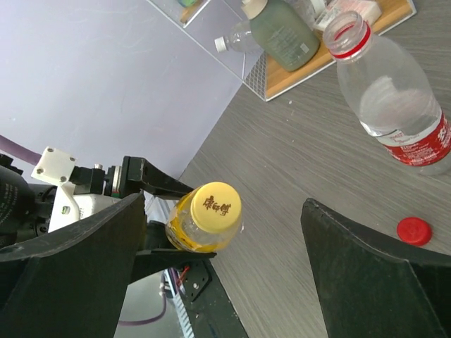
Q: Suppose the photo is turned upside down. Does the small round red plastic cap at column 414, row 230 end up nearer the bottom than the bottle at column 384, row 84?
[A] yes
[B] no
A: [B]
Q: Would the small round red plastic cap at column 414, row 230 survive a crop that discards everything to the left of the gripper?
[A] no
[B] yes
A: [B]
Q: Reading the image from its top edge downward, does the small round red plastic cap at column 414, row 230 come before the bottle at column 384, row 84?
[A] no
[B] yes
A: [A]
